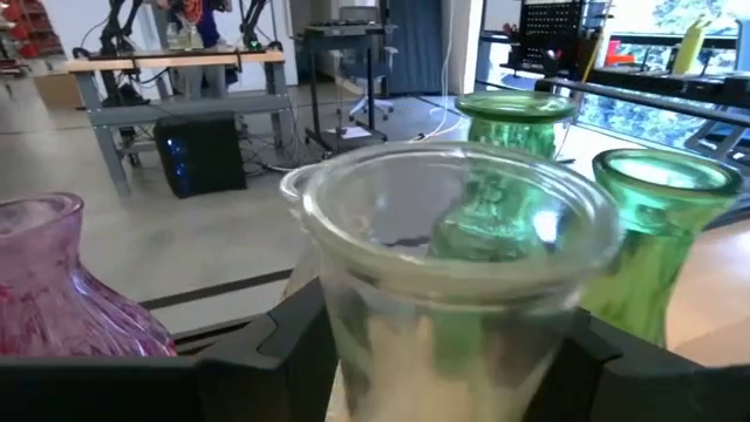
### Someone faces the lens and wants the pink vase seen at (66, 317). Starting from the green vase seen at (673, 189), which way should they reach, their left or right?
right

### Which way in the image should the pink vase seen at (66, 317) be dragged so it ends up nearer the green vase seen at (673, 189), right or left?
right

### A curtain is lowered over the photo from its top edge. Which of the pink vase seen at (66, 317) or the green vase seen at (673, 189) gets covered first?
the green vase

